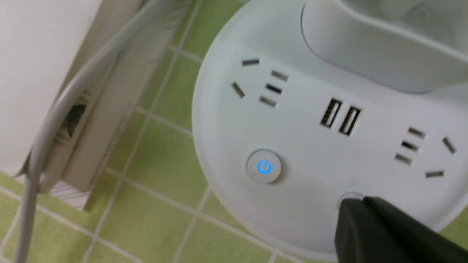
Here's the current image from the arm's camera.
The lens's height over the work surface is 17.9 cm.
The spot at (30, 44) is 3.8 cm above the work surface.
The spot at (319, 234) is 3.0 cm above the work surface.
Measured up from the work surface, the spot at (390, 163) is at 3.1 cm.
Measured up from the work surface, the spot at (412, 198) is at 3.1 cm.
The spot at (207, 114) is 2.9 cm above the work surface.
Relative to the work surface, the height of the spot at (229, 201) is 2.8 cm.
